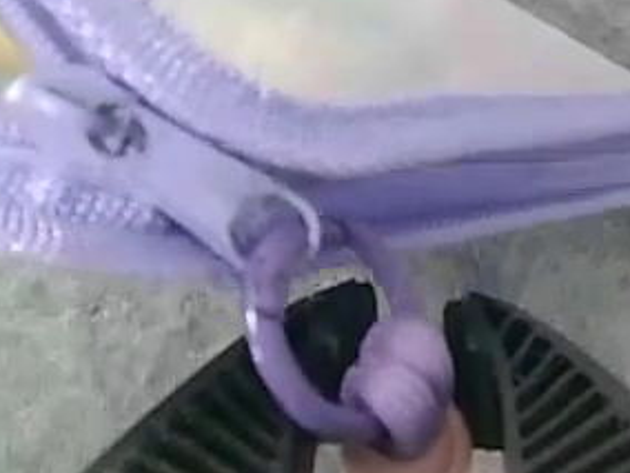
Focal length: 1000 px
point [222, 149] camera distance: 117 millimeters
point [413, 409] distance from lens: 112 millimeters
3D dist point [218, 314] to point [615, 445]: 183 millimeters
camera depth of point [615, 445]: 98 millimeters
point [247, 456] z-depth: 101 millimeters
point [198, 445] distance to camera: 102 millimeters
